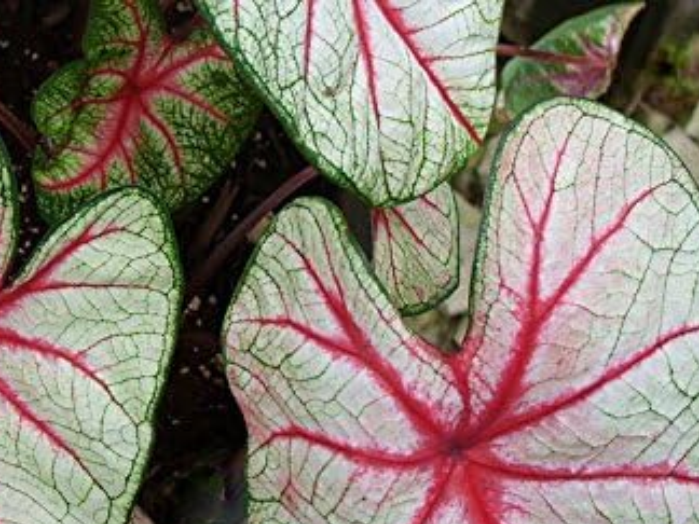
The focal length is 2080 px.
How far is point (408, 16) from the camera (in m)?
0.743
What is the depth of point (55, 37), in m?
1.003
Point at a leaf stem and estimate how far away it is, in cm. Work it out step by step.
Position in the image: (249, 227)
Edge pixels: (188, 296), (309, 167)
Size in the image = √((309 − 188)² + (296 − 167)²) = 177 px
Actual size ≈ 7.9 cm
Depth = focal length × actual size / size in the image = 2080 × 7.9 / 177 = 92.8 cm
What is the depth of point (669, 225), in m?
0.730
